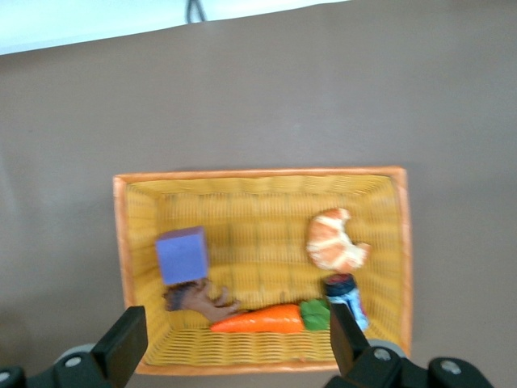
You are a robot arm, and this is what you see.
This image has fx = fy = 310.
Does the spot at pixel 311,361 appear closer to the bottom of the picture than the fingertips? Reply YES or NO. YES.
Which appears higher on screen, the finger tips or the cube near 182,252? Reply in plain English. The cube near 182,252 is higher in the frame.
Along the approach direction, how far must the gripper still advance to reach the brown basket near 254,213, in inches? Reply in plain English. The approach-axis offset between the TCP and the brown basket near 254,213 is 12.9 in.
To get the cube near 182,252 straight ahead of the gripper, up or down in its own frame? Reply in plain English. In the gripper's frame, pointing straight at the cube near 182,252 requires the gripper to move down.
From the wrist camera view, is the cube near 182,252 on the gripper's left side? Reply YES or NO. YES
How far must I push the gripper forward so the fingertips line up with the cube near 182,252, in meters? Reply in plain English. Measured along the approach axis, the fingertips are short of the cube near 182,252 by 0.261 m.
